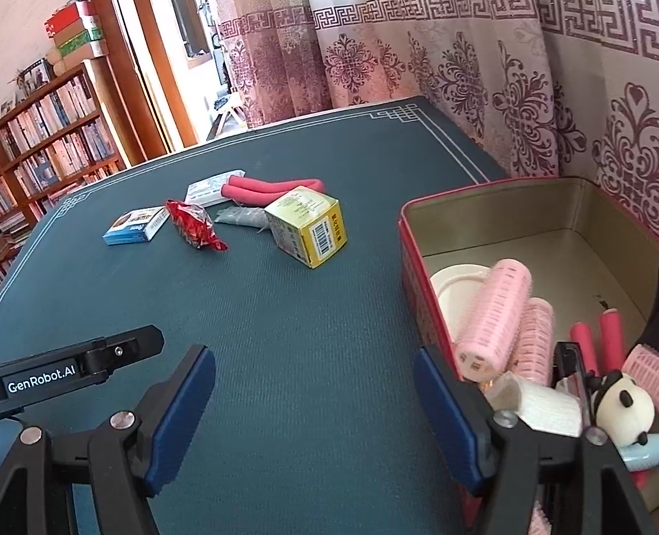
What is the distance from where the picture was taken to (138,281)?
0.323 metres

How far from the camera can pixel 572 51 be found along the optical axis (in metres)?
0.184

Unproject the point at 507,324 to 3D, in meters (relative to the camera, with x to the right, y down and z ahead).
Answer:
(0.089, 0.029, 0.154)

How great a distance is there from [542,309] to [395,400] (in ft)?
0.347

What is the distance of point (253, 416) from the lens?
0.199 metres

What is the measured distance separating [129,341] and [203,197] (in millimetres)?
259

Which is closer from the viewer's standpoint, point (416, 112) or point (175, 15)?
point (416, 112)

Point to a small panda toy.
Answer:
(622, 411)

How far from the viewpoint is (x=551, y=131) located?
0.775 feet

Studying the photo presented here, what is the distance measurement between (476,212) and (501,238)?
0.128 feet

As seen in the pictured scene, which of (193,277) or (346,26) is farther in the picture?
(346,26)

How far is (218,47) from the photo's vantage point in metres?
3.584

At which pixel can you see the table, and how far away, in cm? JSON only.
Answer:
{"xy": [297, 383], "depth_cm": 21.3}

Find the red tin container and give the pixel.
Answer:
[412, 237]

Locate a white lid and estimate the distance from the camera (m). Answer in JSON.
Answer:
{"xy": [449, 290], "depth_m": 0.214}

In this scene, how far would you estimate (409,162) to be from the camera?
391 millimetres

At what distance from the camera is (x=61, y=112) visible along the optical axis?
120.1 cm

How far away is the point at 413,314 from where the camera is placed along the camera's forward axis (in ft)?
0.770

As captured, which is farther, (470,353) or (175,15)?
(175,15)

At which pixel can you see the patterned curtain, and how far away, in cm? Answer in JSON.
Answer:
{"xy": [488, 64], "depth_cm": 29.9}

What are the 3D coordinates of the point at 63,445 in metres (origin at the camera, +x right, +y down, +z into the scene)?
(-0.067, 0.046, 0.059)

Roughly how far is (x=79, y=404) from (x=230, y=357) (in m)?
0.148
